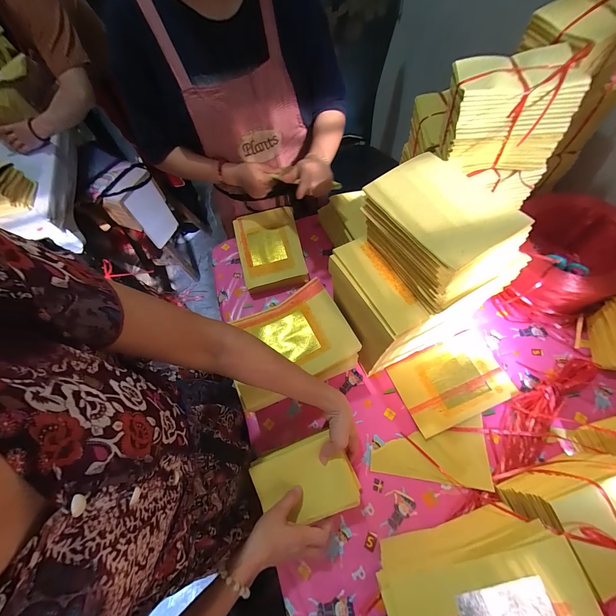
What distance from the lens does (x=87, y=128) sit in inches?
52.62

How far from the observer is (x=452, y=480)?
0.525 meters

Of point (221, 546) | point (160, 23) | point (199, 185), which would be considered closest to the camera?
point (221, 546)

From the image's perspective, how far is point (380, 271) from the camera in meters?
0.410

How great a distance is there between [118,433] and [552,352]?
2.640 feet

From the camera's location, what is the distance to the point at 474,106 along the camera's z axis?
0.420 m

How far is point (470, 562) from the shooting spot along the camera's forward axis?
0.353m

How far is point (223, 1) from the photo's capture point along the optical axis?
58.5cm

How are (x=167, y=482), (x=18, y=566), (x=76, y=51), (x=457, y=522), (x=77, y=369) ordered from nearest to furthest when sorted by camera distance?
(x=18, y=566) → (x=77, y=369) → (x=167, y=482) → (x=457, y=522) → (x=76, y=51)

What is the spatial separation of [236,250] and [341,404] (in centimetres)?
51.6

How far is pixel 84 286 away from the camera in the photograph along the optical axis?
0.735ft

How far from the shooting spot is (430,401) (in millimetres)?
588

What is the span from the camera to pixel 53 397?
0.595 feet

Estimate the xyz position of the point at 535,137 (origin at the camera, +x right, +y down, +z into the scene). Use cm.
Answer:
(36.0, -26.9, 43.7)

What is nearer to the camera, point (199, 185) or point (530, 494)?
point (530, 494)

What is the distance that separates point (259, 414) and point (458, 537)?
40.0 cm

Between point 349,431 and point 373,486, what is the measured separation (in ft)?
0.540

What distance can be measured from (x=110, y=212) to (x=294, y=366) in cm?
120.6

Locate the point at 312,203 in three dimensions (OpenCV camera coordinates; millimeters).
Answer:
(14, -310, 819)

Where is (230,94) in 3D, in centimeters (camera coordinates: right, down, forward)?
(-16.5, -45.4, 58.7)

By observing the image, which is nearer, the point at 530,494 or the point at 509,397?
the point at 530,494

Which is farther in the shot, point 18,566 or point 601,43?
point 601,43

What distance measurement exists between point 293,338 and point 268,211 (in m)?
0.425
